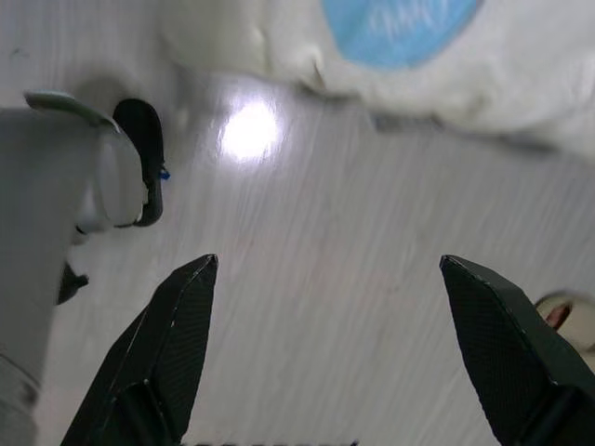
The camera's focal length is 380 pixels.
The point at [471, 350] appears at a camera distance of 95 mm.
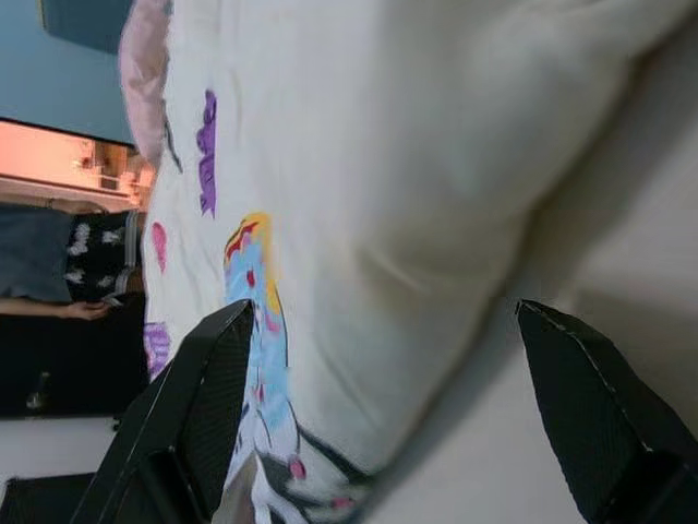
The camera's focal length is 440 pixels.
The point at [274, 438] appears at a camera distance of 175 mm.
